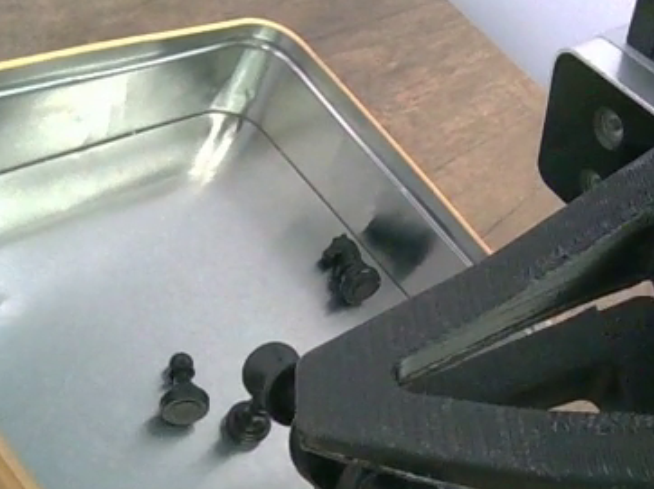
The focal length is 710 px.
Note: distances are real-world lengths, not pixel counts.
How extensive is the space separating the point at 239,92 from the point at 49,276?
11.7cm

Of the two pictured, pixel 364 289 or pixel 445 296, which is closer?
pixel 445 296

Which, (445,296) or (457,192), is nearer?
(445,296)

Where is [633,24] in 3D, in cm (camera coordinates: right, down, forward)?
(6.5, -4.7, 14.8)

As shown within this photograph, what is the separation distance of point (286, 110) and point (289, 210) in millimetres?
43

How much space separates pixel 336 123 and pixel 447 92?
0.154m

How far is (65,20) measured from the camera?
1.107ft

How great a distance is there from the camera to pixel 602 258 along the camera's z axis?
0.105 m

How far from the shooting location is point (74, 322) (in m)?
0.249

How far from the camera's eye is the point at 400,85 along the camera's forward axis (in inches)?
16.54

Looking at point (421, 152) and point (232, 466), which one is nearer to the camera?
point (232, 466)

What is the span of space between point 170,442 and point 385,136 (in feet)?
0.478

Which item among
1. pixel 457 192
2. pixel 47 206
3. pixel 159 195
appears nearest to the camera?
pixel 47 206

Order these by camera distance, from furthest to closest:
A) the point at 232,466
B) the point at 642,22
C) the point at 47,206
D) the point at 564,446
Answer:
the point at 47,206 → the point at 232,466 → the point at 642,22 → the point at 564,446

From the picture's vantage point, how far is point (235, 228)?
11.88 inches

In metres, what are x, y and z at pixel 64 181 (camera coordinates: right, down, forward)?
(-0.098, -0.023, 0.280)

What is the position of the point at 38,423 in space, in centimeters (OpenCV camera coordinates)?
(-8.8, 5.5, 22.3)

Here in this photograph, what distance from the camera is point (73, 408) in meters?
0.230

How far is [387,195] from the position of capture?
0.990ft

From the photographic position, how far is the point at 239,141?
0.331 metres

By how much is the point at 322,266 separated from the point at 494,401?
0.185 meters

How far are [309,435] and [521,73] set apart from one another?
0.443 metres

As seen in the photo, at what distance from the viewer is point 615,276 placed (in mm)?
109
